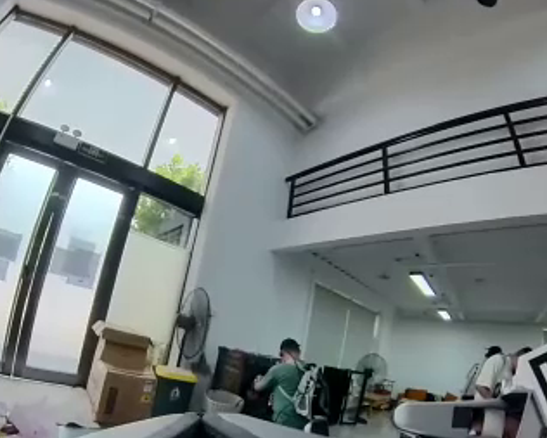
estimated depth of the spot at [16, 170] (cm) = 197
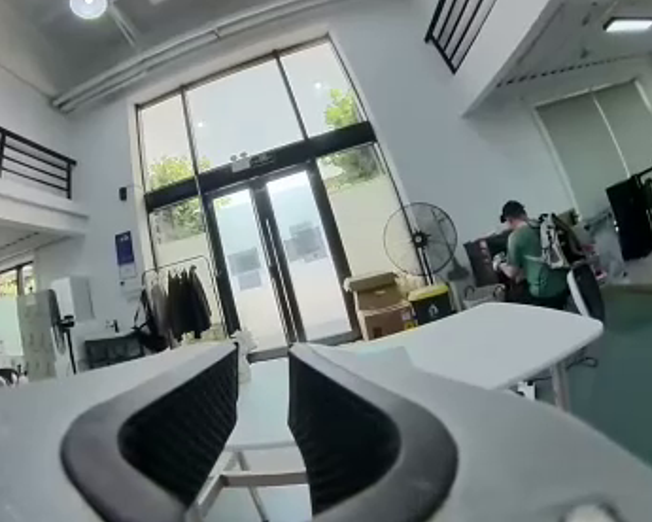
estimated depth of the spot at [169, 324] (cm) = 307
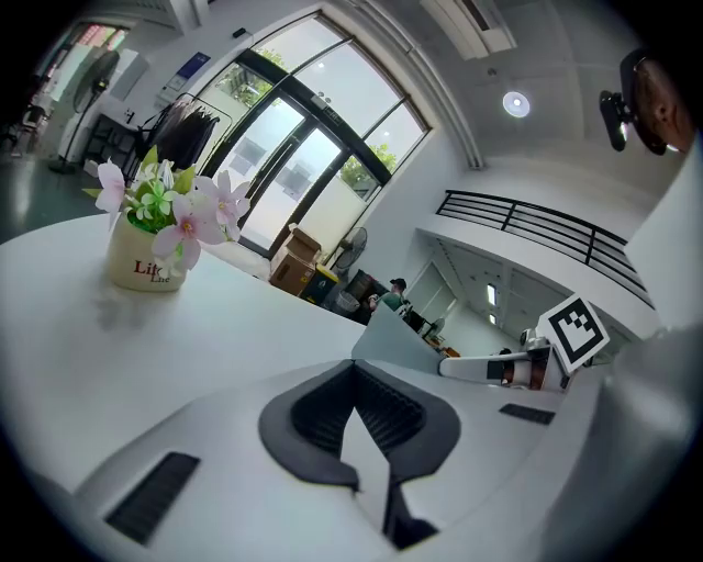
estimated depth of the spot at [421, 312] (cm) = 519
